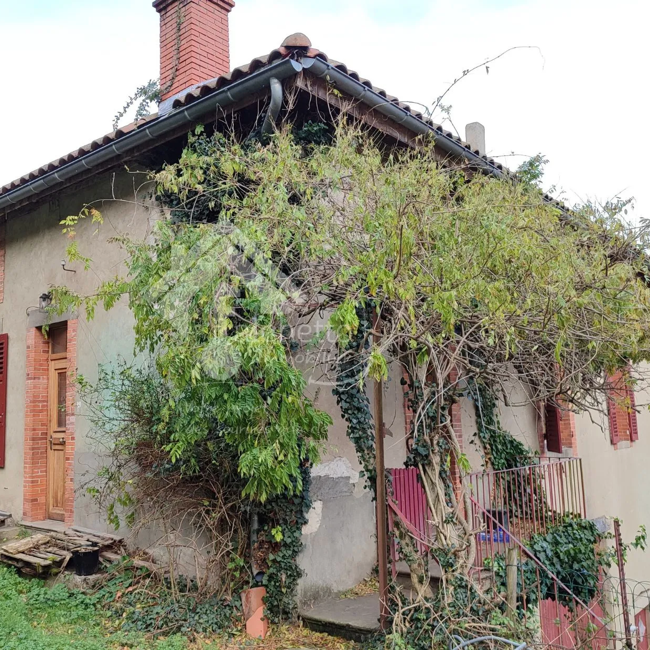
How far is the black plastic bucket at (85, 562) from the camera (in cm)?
611.7
